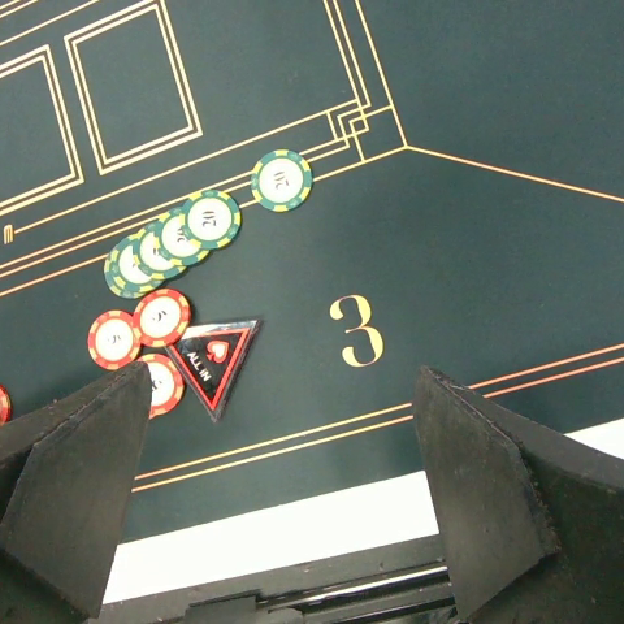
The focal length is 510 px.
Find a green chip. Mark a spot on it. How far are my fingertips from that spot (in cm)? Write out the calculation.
Where the fingertips would meet: at (280, 374), depth ≈ 14.9 cm
Green chip: at (281, 178), depth ≈ 32.7 cm
Forward = object depth - fingertip depth = 32.7 - 14.9 = 17.8 cm
Right of the fingertips ≈ -0.3 cm
Down from the fingertips ≈ -10.3 cm
Straight-line distance = sqrt(forward^2 + right^2 + down^2) = sqrt(17.8^2 + (-0.3)^2 + (-10.3)^2) = 20.6 cm
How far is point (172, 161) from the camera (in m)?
0.344
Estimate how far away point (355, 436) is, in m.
0.316
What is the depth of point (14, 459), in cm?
7.7
